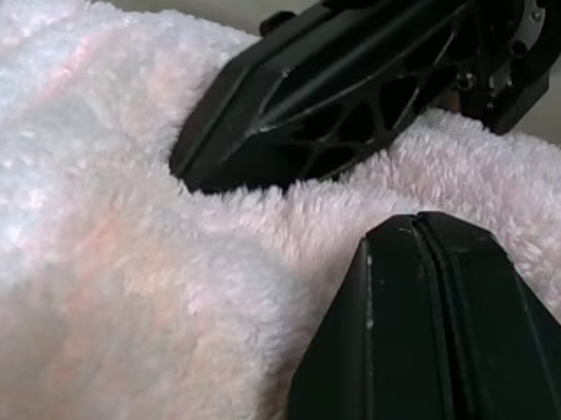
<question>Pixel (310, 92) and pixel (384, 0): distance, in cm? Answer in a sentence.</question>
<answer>From pixel (310, 92) to pixel (384, 0) it is 3 centimetres.</answer>
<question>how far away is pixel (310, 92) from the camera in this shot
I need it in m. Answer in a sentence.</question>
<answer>The distance from the camera to pixel (310, 92) is 0.12 metres.</answer>
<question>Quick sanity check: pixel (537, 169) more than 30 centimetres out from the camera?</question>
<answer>Nope.</answer>
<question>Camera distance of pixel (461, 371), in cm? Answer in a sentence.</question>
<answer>Relative to the camera, pixel (461, 371) sits at a depth of 6 centimetres.</answer>
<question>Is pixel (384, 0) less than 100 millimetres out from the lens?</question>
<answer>Nope.</answer>
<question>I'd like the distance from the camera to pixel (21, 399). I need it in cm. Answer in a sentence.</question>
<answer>The distance between the lens and pixel (21, 399) is 7 centimetres.</answer>
